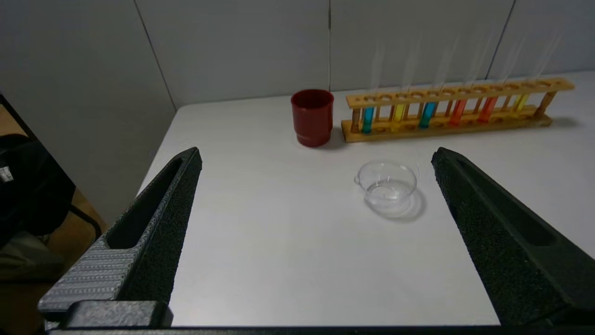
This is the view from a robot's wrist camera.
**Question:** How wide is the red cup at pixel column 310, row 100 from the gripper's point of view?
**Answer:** around 7.2 cm

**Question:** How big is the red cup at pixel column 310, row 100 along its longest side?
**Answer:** around 11.4 cm

